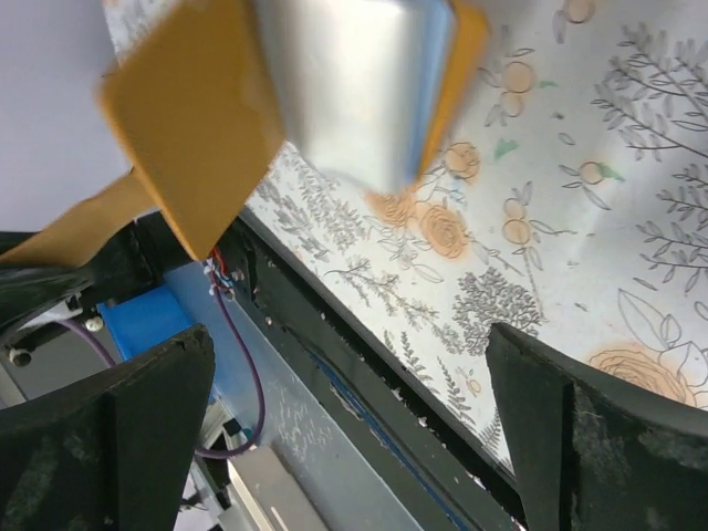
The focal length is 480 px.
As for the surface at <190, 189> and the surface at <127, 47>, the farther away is the surface at <127, 47>.
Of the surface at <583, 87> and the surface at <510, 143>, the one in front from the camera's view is the surface at <583, 87>.
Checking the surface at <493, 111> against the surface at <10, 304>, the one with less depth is the surface at <10, 304>.
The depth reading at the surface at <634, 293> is 170 millimeters.
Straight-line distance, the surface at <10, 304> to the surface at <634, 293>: 211 millimeters.
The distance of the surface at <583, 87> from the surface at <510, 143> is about 35 millimeters.
